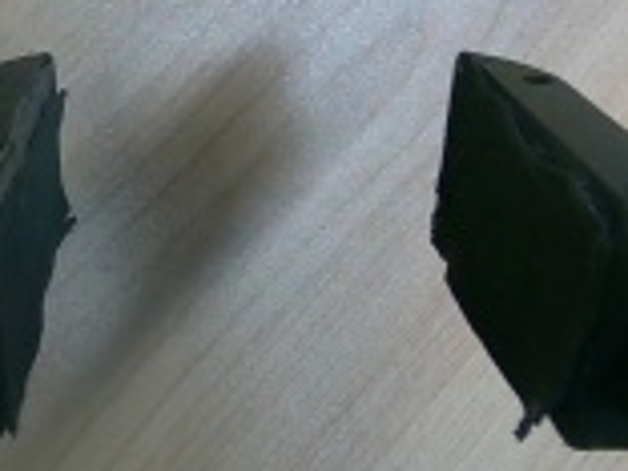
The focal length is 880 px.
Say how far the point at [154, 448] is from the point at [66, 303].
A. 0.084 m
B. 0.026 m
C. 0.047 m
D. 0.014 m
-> B.
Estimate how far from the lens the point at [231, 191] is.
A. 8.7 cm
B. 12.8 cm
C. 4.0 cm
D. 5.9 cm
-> B.
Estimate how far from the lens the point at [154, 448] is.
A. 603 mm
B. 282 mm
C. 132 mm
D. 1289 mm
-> C.
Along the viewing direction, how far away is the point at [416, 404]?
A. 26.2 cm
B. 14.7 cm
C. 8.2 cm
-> B.
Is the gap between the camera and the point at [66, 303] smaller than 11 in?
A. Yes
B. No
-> A.
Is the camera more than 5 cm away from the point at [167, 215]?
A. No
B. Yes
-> B.
